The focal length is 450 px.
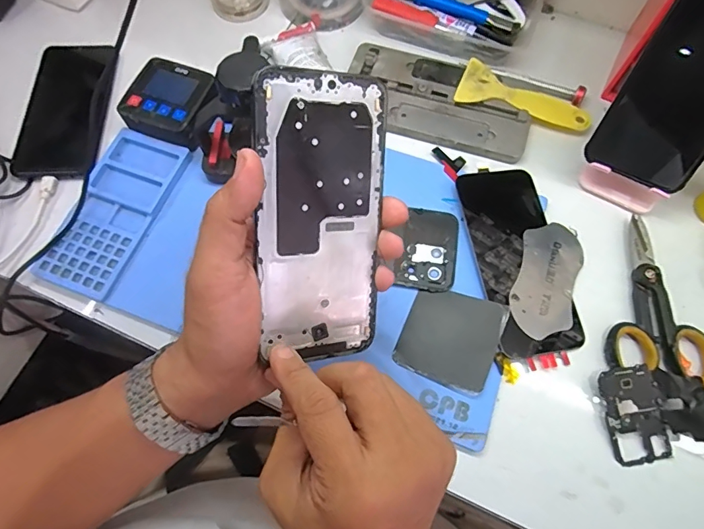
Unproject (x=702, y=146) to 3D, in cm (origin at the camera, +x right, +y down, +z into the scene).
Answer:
(25.9, -8.7, 33.6)

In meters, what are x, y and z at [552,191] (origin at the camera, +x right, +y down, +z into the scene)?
(0.176, -0.064, 0.399)

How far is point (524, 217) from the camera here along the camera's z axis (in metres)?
0.384

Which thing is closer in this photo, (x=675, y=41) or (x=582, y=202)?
(x=675, y=41)

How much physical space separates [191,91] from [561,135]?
0.338 meters

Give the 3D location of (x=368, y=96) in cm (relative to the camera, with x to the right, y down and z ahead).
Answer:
(0.9, -9.1, 24.5)

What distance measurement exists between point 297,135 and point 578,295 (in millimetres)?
269

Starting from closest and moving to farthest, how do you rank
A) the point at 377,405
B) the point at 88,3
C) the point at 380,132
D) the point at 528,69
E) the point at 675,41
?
the point at 377,405 → the point at 380,132 → the point at 675,41 → the point at 528,69 → the point at 88,3

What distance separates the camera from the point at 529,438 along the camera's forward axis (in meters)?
0.335

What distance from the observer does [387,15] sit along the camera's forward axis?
0.443 m

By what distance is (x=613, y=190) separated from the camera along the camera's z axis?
0.399 meters

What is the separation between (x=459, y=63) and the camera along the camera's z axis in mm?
454

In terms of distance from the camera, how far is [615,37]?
1.542 ft

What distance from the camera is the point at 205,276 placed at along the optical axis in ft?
0.720

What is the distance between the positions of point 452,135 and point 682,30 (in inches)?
6.99

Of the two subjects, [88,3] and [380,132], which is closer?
[380,132]

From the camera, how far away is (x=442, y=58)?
45.6 centimetres

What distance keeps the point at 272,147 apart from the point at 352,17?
0.331m

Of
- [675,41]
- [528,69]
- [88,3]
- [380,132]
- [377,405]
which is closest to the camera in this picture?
[377,405]

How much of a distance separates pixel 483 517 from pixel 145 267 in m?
0.421

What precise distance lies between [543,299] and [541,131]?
0.526 feet

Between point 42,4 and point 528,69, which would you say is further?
point 42,4

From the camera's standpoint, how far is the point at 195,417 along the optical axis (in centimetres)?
26.5
